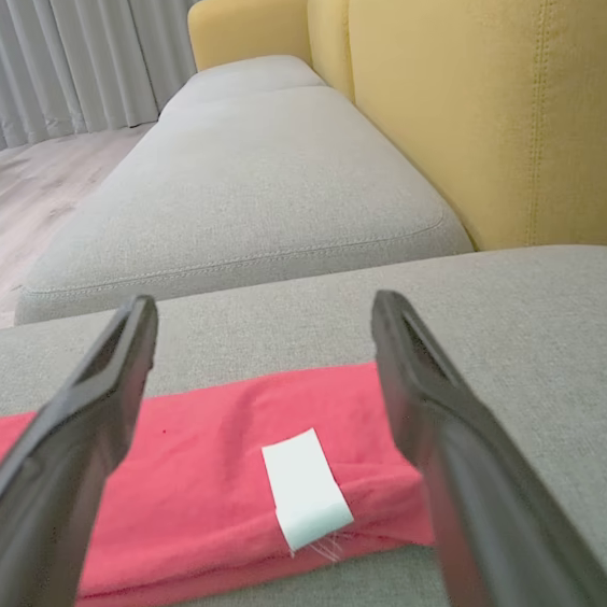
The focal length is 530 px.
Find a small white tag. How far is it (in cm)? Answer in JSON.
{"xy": [311, 506], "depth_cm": 20.4}
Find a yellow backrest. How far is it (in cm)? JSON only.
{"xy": [597, 22], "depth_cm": 44.4}
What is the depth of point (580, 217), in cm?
52.1
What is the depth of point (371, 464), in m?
0.225
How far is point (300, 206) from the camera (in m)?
0.641
